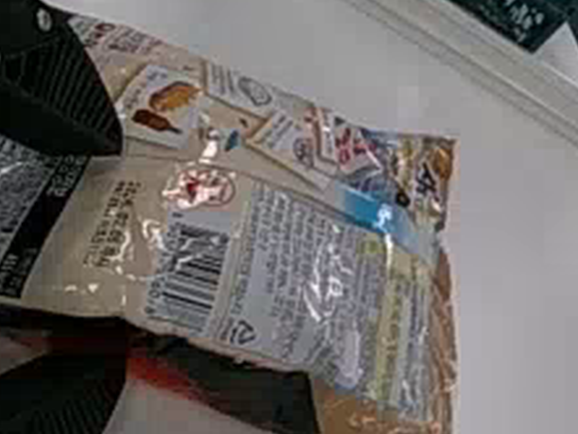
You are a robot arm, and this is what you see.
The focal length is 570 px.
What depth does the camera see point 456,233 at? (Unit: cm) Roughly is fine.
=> 35
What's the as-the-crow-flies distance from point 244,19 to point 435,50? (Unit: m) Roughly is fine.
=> 0.19
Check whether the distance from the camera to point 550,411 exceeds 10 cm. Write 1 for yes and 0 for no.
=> 1
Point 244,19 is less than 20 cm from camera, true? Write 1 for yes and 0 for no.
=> 0
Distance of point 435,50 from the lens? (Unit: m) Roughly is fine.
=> 0.50
